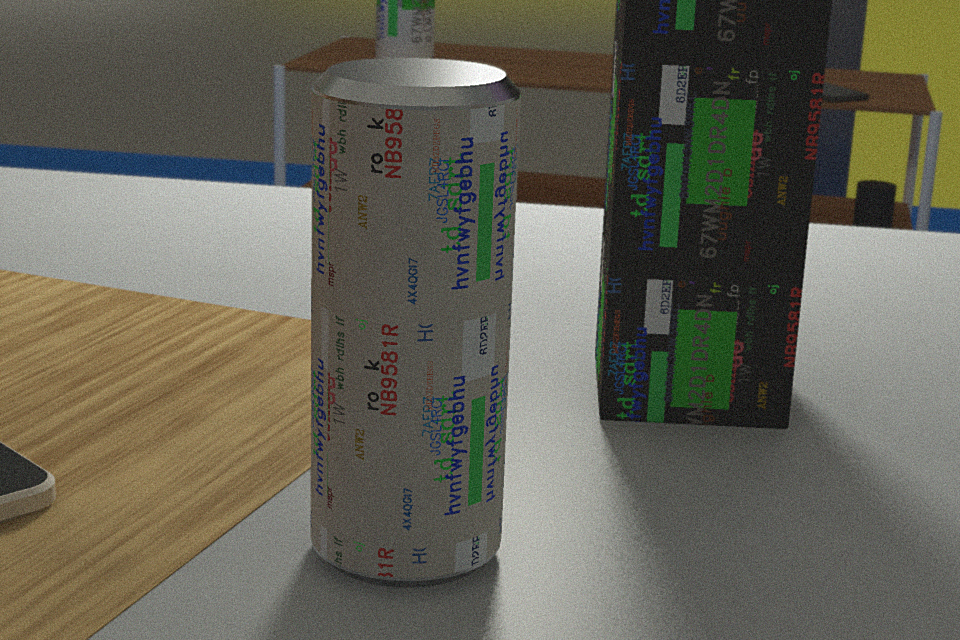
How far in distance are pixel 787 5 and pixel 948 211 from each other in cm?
447.8

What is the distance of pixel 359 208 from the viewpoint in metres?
0.389

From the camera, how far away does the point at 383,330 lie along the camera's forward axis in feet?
1.299

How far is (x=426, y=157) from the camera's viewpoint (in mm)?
382

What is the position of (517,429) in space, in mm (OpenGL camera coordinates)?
(13, -37, -532)

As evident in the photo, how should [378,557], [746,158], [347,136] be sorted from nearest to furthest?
[347,136] → [378,557] → [746,158]

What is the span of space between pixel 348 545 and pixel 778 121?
20.1 centimetres

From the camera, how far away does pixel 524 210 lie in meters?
0.823

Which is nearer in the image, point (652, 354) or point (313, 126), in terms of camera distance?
point (313, 126)

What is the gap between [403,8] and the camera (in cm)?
213.6

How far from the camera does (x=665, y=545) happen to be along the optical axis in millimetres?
452

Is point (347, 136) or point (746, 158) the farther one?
point (746, 158)

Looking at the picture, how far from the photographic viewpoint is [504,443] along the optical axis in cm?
42.8

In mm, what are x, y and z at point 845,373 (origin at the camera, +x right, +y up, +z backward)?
(138, -20, -598)

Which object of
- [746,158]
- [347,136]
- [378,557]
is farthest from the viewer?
[746,158]

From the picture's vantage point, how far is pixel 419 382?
0.400 m

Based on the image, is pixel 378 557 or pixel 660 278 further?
pixel 660 278

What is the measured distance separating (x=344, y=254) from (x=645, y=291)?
0.160 m

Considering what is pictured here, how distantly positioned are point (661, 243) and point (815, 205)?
183.8cm

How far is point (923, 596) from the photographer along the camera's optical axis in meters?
0.428

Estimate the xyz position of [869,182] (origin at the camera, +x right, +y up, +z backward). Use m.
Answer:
(0.520, 0.183, -2.112)

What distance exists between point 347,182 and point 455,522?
0.095m

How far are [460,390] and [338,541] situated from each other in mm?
55
